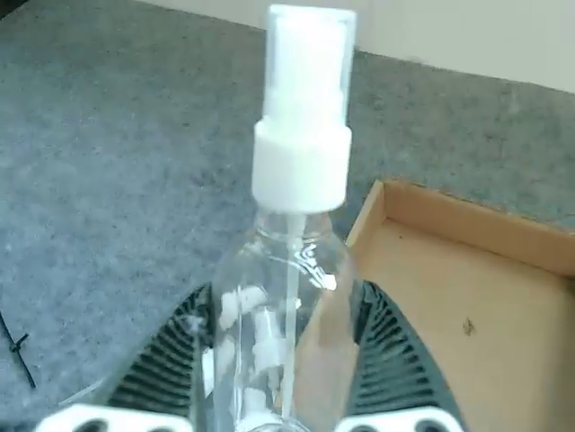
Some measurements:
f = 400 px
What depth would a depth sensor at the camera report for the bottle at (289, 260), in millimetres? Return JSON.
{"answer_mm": 101}
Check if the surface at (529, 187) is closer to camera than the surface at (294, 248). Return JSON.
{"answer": false}
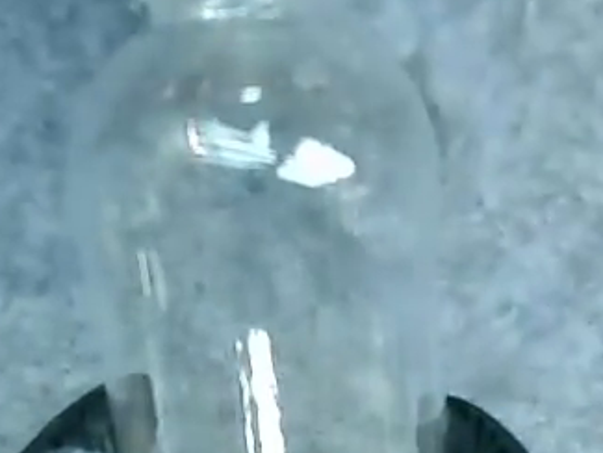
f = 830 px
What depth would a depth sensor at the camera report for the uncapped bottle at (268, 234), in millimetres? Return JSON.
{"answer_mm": 111}
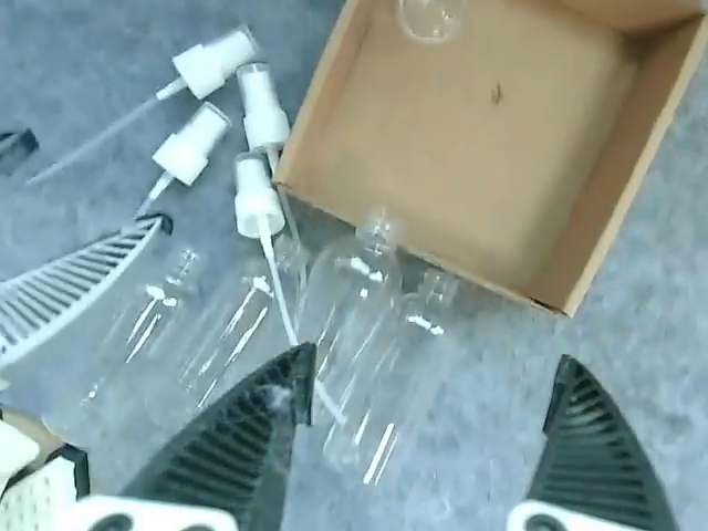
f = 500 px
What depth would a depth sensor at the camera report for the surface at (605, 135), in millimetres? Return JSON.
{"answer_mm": 262}
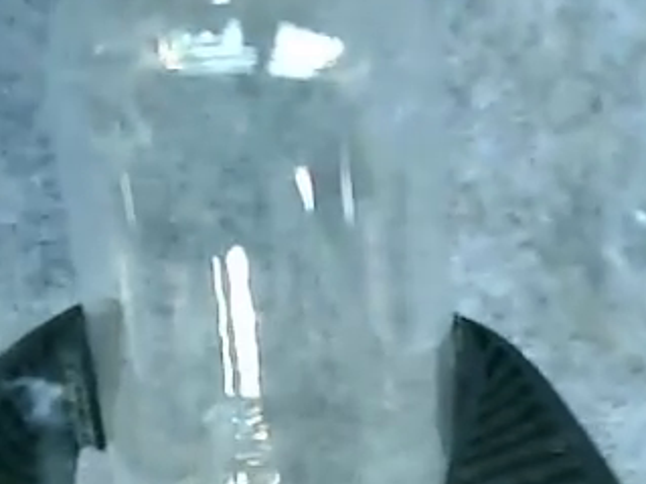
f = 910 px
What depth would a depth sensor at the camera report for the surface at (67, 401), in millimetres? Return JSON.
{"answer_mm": 103}
